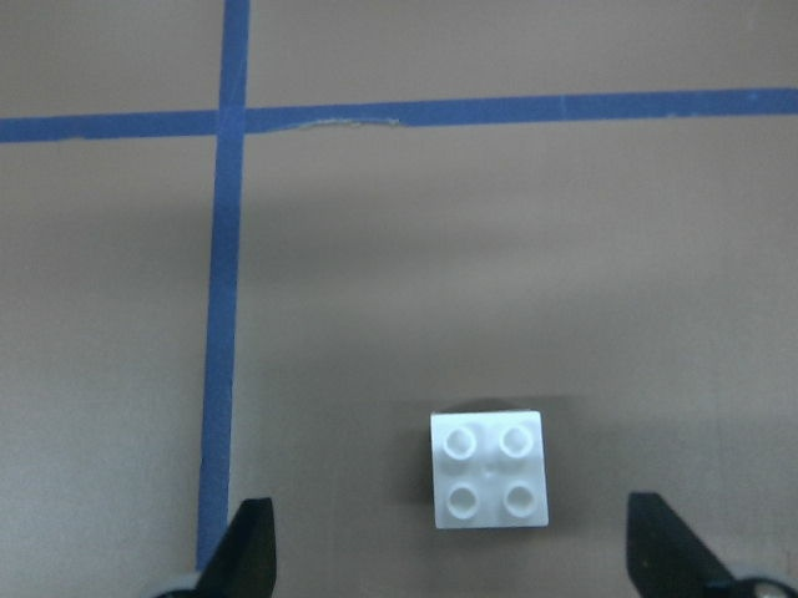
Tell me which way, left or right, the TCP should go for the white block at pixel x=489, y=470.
Right

